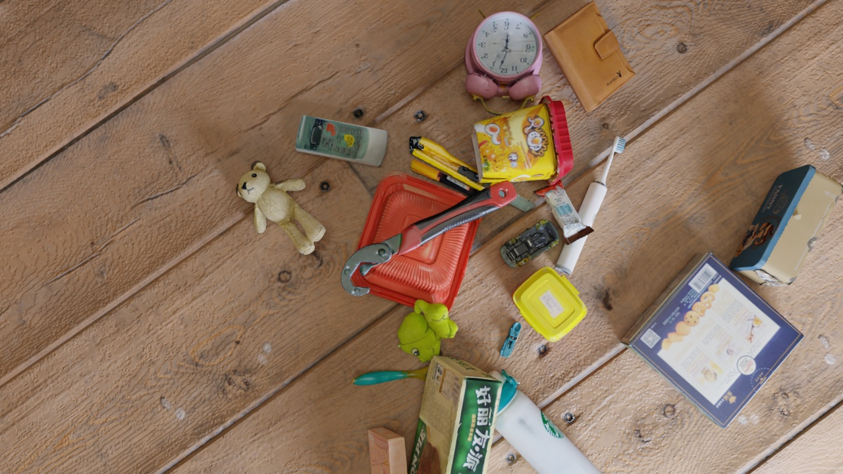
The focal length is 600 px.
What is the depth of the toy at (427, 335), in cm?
86.8
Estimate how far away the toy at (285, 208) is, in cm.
87.8
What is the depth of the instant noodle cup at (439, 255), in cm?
86.9
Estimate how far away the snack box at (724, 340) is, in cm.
87.5
